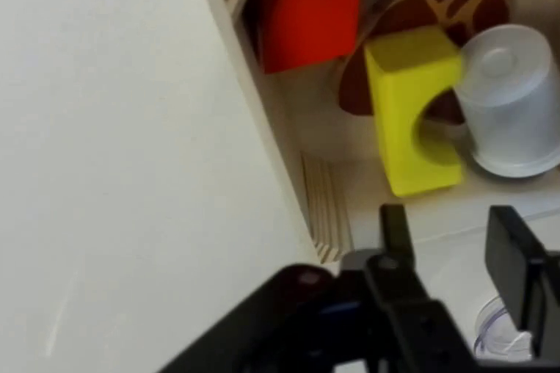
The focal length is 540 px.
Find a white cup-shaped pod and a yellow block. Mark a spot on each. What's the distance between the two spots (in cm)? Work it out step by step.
White cup-shaped pod: at (520, 105), depth ≈ 19.6 cm
Yellow block: at (402, 120), depth ≈ 20.5 cm
Difference in the image plane ≈ 4.2 cm
Depth difference = 20.5 − 19.6 = 0.9 cm
Straight-line distance = √(difference in the image plane² + depth difference²) = √(4.2² + 0.9²) = 4.3 cm
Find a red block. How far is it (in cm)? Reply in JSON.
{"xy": [311, 17], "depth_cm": 17.2}
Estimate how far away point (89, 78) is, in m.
0.216
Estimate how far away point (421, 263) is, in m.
0.325
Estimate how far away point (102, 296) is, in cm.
29.8
